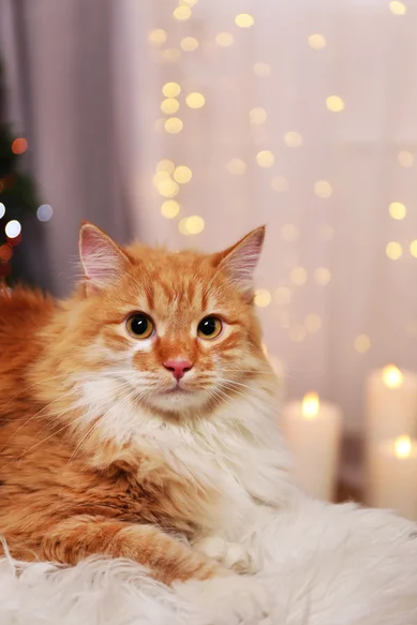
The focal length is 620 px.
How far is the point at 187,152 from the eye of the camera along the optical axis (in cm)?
228

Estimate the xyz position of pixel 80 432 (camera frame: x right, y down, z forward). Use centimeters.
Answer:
(-24, 22, 115)

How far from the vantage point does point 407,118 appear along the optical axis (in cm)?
198

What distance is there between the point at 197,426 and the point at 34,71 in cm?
188

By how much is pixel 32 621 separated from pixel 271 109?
1.73m

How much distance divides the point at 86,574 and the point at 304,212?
1.47 meters

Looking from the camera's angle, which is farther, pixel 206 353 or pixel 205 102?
pixel 205 102

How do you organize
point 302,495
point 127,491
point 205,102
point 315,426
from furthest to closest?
point 205,102
point 315,426
point 302,495
point 127,491

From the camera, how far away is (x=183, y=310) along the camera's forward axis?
1.16 m

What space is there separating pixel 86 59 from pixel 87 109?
0.19 meters

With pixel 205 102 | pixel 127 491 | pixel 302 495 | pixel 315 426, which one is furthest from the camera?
pixel 205 102

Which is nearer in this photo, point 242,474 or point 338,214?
point 242,474

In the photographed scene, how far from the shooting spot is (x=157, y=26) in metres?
2.21

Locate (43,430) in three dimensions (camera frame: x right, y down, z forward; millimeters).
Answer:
(-312, 223, 1170)

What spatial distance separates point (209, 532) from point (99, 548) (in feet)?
0.76

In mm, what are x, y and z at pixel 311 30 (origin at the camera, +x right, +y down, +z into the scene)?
(339, -928, 2041)

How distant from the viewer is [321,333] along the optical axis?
2.16 metres

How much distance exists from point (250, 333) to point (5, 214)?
1393mm

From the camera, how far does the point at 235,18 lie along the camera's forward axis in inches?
83.3

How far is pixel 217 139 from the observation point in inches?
87.3

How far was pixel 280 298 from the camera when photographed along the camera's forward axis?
2205 mm

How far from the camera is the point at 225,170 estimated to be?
222 cm
